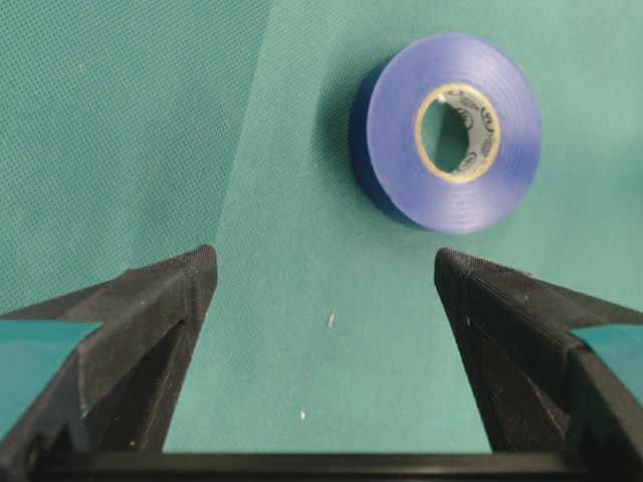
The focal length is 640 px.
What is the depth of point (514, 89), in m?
0.24
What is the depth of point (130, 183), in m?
0.22
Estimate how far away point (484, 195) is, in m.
0.24
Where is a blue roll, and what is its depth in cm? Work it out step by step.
Pixel: (454, 69)
Opposite edges: (444, 34), (444, 231)
Span in pixels = 231 - 34 = 197 px
Physical span ≈ 7.2 cm
Depth = focal length · physical span / span in pixels = 640 · 7.2 / 197 = 23.4 cm
